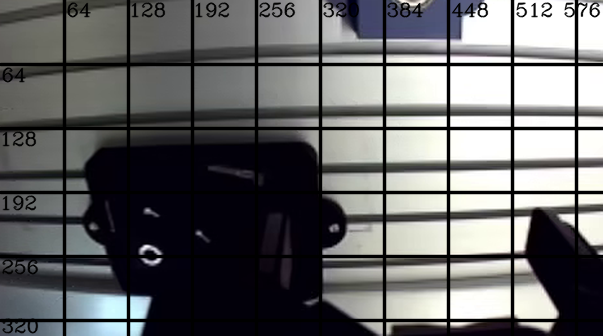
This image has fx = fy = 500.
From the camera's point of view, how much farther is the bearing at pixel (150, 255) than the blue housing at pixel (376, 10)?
About 12.1 centimetres further away.

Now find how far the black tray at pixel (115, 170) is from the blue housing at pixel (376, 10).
I get 24.9 centimetres.

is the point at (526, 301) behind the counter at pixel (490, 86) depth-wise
Yep.

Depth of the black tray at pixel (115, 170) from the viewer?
The black tray at pixel (115, 170) sits about 40.3 centimetres away.

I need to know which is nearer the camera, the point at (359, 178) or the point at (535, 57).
The point at (535, 57) sits closer.

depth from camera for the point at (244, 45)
Its depth is about 36.2 centimetres.

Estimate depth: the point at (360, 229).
43.4 centimetres from the camera.

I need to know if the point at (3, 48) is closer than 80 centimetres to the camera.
Yep.

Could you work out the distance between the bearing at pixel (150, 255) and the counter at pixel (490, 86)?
~33.4 centimetres

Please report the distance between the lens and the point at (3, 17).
The point at (3, 17) sits about 35.9 centimetres away.

